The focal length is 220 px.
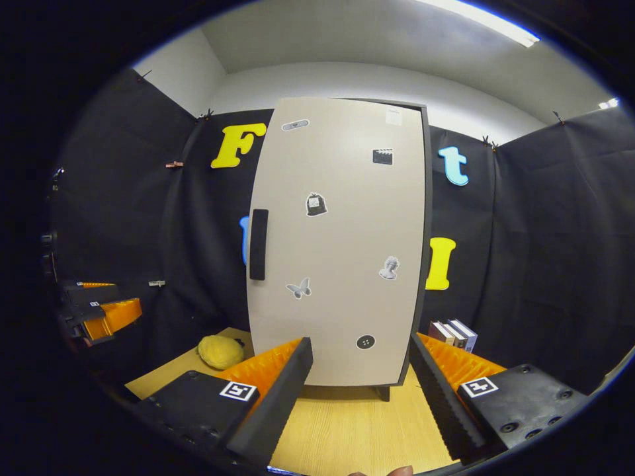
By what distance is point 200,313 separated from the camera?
879 mm

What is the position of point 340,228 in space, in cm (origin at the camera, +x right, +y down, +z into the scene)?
(3.9, -1.9, 36.7)

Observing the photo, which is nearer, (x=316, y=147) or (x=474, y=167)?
(x=316, y=147)

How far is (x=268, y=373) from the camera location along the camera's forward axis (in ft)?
0.308

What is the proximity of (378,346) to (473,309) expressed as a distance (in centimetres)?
84.8

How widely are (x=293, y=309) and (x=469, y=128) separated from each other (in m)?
1.410

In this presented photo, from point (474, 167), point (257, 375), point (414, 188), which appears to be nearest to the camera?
point (257, 375)

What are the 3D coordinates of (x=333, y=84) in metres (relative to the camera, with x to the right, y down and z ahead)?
(0.037, -1.087, 0.999)

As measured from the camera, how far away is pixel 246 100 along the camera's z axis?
0.968 m

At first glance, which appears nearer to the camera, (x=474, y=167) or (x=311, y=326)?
(x=311, y=326)

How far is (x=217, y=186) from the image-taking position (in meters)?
0.882

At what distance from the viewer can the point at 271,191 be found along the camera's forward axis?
0.374 m

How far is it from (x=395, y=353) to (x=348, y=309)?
163 millimetres

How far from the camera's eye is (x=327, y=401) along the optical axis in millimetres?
434

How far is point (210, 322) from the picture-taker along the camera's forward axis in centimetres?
89.2

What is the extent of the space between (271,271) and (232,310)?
2.267 ft

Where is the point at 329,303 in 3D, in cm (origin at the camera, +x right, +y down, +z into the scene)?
(1.9, 13.3, 36.7)

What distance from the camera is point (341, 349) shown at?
0.366m

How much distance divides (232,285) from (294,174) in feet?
2.373

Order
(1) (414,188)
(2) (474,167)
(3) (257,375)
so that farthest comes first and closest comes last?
(2) (474,167) > (1) (414,188) > (3) (257,375)

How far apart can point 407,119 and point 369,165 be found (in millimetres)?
165

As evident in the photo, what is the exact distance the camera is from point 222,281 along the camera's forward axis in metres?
0.882

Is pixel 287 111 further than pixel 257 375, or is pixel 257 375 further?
pixel 287 111
